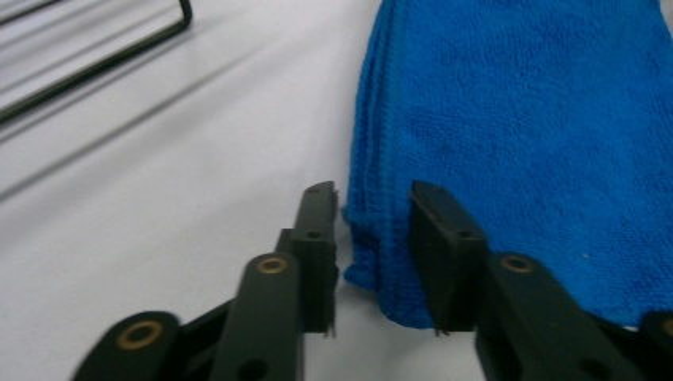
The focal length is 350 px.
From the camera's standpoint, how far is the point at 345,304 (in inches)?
4.41

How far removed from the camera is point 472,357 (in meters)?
0.115

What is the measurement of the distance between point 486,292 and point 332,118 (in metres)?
0.093

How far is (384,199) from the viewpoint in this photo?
100 millimetres

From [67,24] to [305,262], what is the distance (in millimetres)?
147

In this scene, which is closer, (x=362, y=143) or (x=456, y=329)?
(x=456, y=329)

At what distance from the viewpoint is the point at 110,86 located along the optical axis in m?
0.132

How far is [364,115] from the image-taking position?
0.121 m

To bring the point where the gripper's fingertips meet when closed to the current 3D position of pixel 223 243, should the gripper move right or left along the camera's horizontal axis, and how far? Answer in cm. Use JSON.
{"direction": "left", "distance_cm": 4.8}

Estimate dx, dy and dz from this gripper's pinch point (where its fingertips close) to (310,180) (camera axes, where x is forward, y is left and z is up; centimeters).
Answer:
(1.6, 2.0, 1.1)

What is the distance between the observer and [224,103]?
13.6cm

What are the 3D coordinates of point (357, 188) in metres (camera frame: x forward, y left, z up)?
(0.105, -0.006, 0.001)

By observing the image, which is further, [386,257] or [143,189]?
[143,189]

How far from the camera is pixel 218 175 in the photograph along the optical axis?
4.94 inches

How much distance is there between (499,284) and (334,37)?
0.130 m

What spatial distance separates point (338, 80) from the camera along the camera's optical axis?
5.80 inches

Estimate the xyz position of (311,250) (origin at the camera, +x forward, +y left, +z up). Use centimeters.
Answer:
(7.3, 0.5, -1.2)

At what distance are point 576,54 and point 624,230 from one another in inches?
3.32

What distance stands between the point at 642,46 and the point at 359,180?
0.167 metres

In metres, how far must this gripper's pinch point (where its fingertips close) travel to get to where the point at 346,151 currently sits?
0.032

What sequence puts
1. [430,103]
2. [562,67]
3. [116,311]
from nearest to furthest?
[116,311], [430,103], [562,67]

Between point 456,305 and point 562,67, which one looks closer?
point 456,305

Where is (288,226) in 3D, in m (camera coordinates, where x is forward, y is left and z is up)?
(0.122, 0.017, -0.013)

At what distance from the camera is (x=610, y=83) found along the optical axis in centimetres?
15.6

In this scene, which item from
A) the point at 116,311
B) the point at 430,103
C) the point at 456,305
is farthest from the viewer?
the point at 430,103

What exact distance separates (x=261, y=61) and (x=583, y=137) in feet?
0.444

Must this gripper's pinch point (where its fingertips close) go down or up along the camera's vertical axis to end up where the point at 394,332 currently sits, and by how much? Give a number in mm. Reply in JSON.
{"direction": "down", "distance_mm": 39}
